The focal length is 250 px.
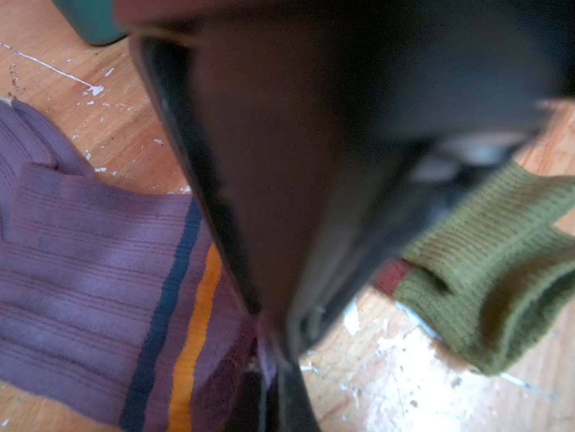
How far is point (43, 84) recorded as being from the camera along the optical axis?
0.20 m

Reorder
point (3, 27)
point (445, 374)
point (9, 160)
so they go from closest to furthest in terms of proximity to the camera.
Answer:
1. point (445, 374)
2. point (9, 160)
3. point (3, 27)

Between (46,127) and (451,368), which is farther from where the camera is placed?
(46,127)

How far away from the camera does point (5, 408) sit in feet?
0.34

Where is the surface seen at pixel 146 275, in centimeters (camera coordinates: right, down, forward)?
(-7.0, 2.7, 11.7)

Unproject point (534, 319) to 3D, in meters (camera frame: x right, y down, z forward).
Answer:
(0.093, 0.036, 0.103)

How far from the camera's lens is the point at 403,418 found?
100mm

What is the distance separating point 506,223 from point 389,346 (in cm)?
7.1

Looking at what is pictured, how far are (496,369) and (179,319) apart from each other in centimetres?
12.3

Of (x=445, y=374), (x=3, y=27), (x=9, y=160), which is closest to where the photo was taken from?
(x=445, y=374)

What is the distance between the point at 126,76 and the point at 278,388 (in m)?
0.24

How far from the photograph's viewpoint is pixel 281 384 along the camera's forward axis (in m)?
0.07

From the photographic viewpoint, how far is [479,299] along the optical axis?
0.11 metres

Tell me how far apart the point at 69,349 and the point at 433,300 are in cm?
16.0

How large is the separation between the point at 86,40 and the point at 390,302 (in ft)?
1.01

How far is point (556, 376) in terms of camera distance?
0.10 meters

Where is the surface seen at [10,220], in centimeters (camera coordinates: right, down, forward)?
(-15.9, 0.2, 12.9)

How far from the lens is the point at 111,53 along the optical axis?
0.21 metres

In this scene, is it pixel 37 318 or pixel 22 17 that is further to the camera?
pixel 22 17

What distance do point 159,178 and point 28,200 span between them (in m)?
0.07

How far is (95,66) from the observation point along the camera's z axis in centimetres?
20.2

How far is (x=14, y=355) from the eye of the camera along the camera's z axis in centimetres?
10.0

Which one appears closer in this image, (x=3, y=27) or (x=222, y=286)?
(x=222, y=286)
